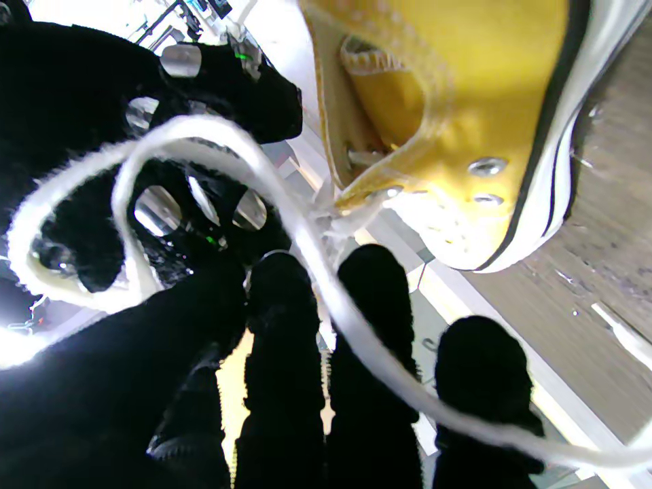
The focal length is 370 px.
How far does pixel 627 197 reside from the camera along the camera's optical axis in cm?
13.4

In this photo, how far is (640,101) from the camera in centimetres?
10.4

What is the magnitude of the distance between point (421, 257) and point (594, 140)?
47.6cm

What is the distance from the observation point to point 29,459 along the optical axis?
44 millimetres

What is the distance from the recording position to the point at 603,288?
195 millimetres

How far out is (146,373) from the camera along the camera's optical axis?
2.45 inches

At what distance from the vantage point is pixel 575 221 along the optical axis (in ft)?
0.58

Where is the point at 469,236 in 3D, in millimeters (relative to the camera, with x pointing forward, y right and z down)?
(161, 59, -3)

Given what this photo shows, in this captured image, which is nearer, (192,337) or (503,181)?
(192,337)

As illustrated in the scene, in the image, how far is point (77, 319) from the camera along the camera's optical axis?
2.957 feet

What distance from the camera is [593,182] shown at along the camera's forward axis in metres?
0.14

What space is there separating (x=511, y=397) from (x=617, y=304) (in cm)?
15.5

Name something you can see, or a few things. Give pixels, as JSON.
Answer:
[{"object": "shoelace", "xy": [307, 251]}, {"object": "sneaker", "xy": [456, 87]}]

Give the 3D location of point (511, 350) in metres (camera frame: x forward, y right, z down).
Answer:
(0.085, 0.041, 0.024)

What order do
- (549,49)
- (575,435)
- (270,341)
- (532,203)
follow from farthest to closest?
(575,435), (532,203), (270,341), (549,49)

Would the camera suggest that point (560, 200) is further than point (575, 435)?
No

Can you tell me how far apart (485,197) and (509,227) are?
30 millimetres

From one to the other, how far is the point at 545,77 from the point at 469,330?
0.173 ft
